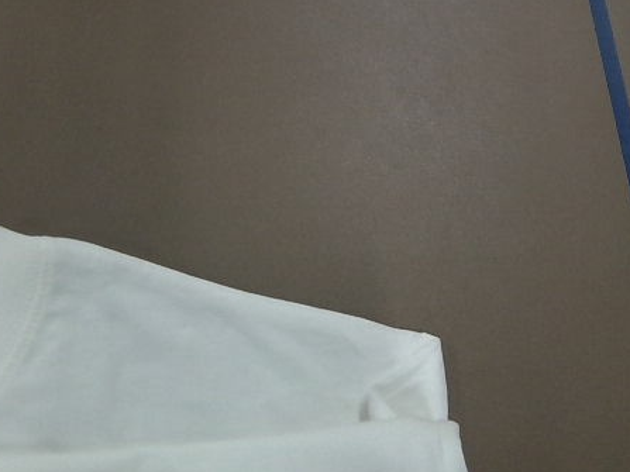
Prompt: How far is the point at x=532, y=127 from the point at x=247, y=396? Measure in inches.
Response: approximately 7.8in

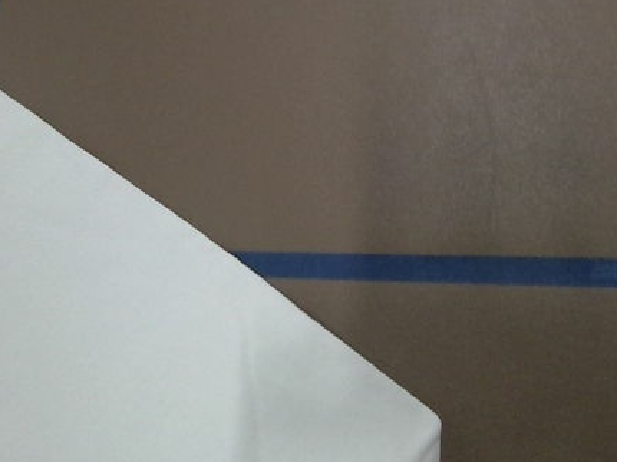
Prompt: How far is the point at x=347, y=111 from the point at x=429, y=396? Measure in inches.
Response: approximately 4.5in

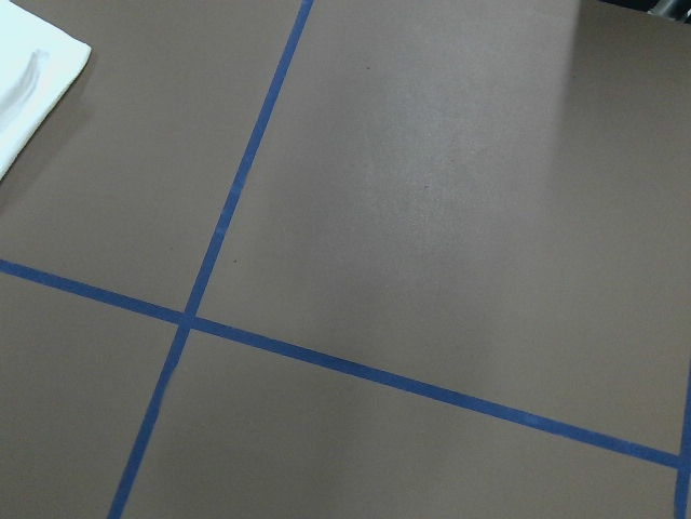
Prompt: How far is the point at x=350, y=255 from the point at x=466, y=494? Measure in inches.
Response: approximately 8.0in

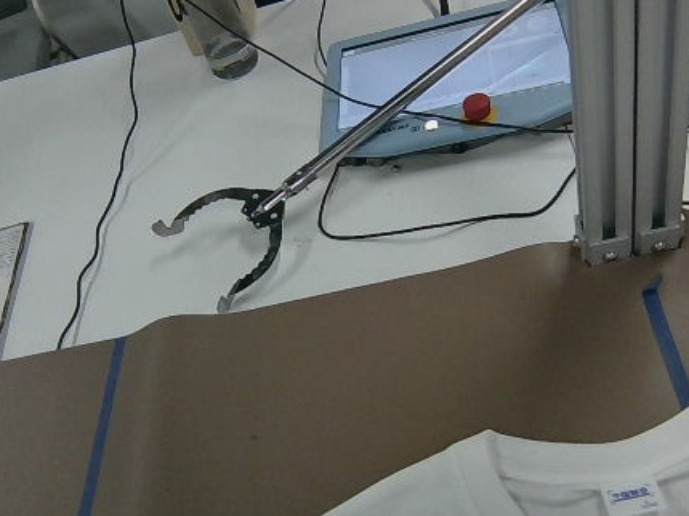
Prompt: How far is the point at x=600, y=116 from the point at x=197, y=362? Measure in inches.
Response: approximately 13.1in

